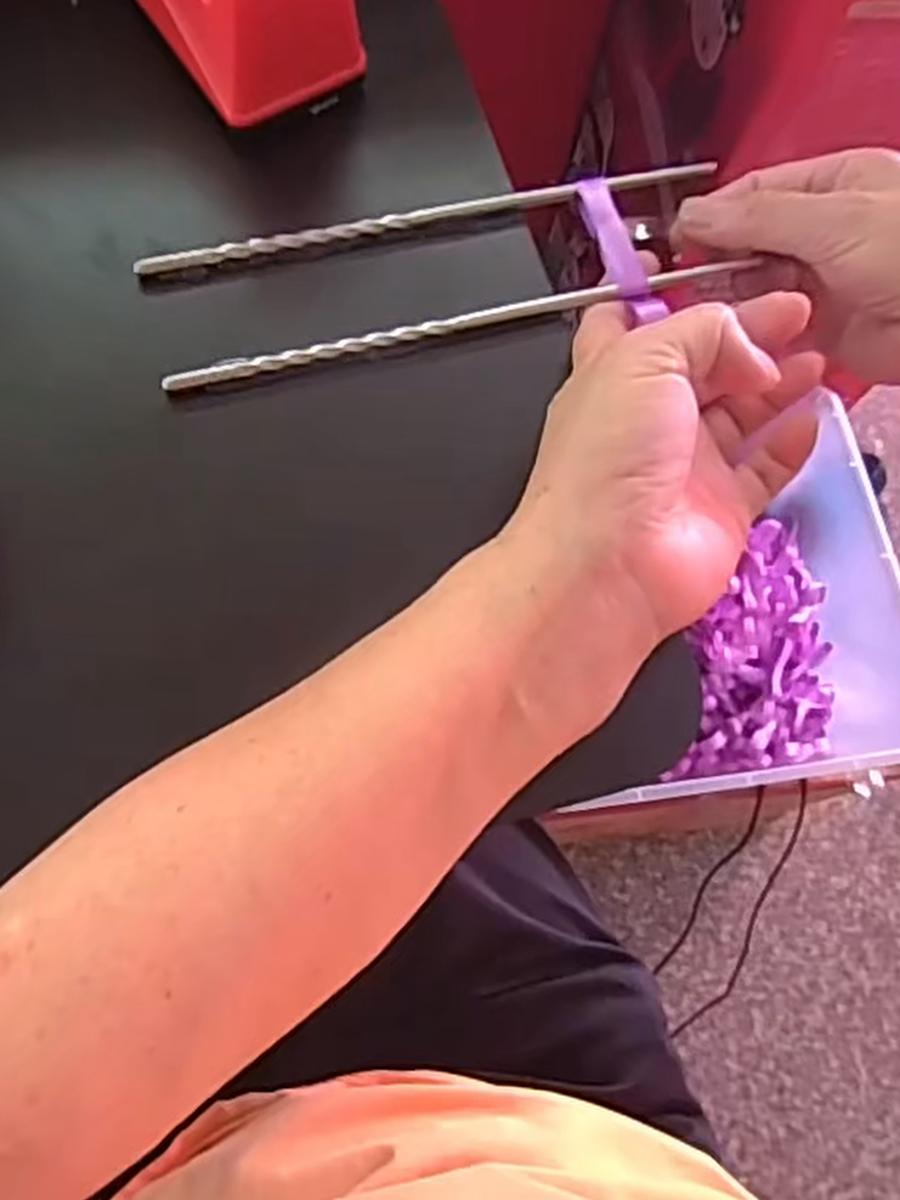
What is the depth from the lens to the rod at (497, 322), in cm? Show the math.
Edges: (160, 390), (759, 259)
True size parallel to the image plane: about 22.1 cm
Size in the image = sqrt((759 - 160)^2 + (390 - 259)^2) = 613 px
Focal length: about 950 px
Distance = focal length * true size / size in the image = 950 * 22.1 / 613 = 34.2 cm
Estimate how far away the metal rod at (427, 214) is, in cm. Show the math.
Edges: (133, 273), (717, 166)
True size parallel to the image plane: about 22.3 cm
Size in the image = sqrt((717 - 133)^2 + (273 - 166)^2) = 594 px
Distance = focal length * true size / size in the image = 950 * 22.3 / 594 = 35.7 cm
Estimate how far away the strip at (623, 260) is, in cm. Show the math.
Edges: (582, 180), (651, 323)
True size parallel to the image plane: about 5.9 cm
Size in the image = sqrt((651 - 582)^2 + (323 - 180)^2) = 159 px
Distance = focal length * true size / size in the image = 950 * 5.9 / 159 = 35.3 cm
